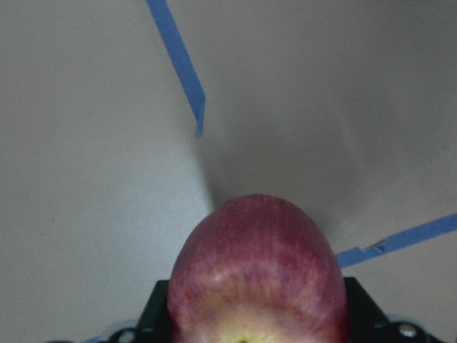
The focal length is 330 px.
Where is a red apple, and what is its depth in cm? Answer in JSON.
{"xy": [255, 278], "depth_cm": 11.1}
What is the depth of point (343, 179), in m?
0.185
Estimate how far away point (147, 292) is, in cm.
21.2
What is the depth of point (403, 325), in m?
0.107
